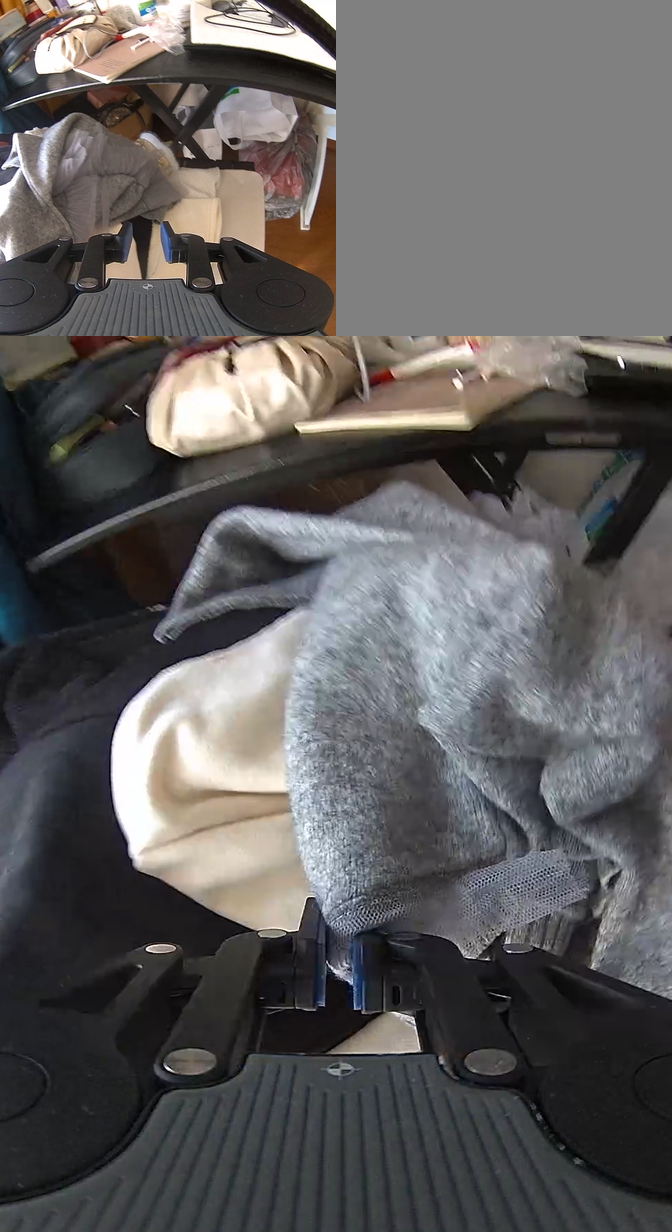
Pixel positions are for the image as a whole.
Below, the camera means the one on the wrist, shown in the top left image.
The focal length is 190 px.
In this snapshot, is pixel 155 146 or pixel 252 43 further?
pixel 155 146

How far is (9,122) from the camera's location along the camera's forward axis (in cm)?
48.9

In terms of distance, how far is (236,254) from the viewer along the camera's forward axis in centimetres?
7.4

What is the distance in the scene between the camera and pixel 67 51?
1.074 feet

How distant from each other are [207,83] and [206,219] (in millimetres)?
233

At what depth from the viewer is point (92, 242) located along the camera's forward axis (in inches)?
3.16

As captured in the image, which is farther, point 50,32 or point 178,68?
point 50,32

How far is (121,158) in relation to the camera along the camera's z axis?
29.7 centimetres

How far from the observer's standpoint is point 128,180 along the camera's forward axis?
0.287 m

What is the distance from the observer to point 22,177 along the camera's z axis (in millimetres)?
203

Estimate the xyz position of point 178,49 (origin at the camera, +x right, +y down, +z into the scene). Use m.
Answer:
(0.026, -0.223, 0.318)

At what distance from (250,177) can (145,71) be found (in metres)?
0.303

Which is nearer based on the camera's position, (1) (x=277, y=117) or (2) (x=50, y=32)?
(2) (x=50, y=32)

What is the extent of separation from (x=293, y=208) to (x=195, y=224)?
1.936ft

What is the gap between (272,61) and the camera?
281mm

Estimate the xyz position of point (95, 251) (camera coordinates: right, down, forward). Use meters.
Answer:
(-0.030, 0.035, 0.073)

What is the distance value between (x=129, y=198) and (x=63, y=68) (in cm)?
34.2
